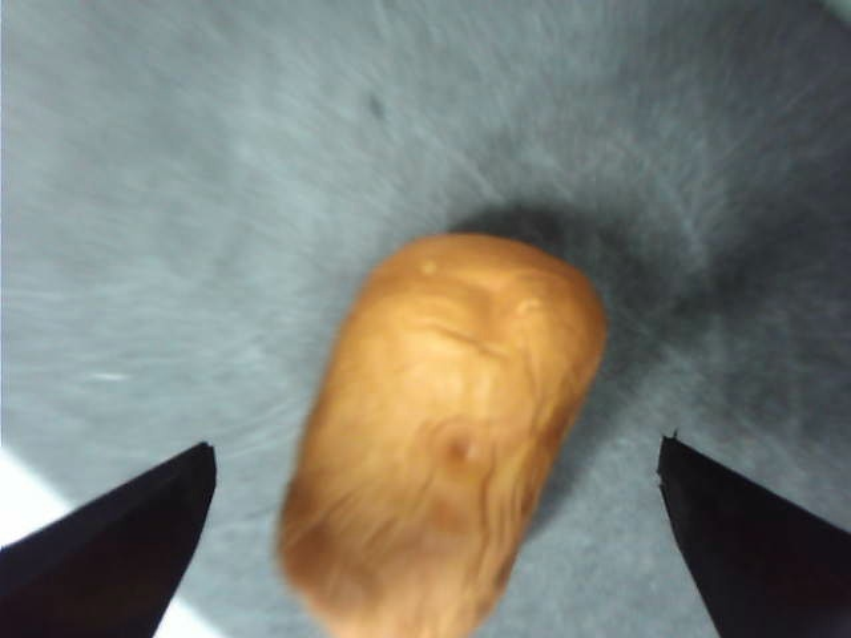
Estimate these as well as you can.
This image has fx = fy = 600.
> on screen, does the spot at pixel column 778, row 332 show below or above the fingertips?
In the shot, the spot at pixel column 778, row 332 is above the fingertips.
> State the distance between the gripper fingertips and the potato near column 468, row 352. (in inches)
Around 1.4 in, I'd say.
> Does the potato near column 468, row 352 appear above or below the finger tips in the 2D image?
The potato near column 468, row 352 appears above the finger tips in the 2D image.
